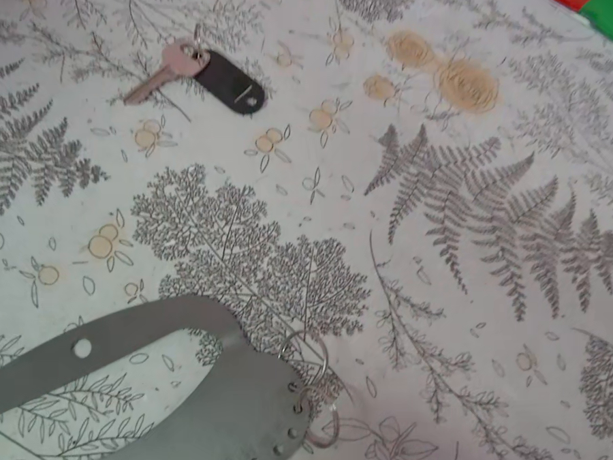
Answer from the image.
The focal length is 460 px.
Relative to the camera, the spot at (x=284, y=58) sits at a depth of 27.8 cm.
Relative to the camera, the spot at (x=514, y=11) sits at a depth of 33.7 cm.
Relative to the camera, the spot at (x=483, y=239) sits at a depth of 24.4 cm.
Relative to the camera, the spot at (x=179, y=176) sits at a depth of 22.9 cm.
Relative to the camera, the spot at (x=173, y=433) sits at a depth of 17.4 cm.
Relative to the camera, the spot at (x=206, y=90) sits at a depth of 25.7 cm.
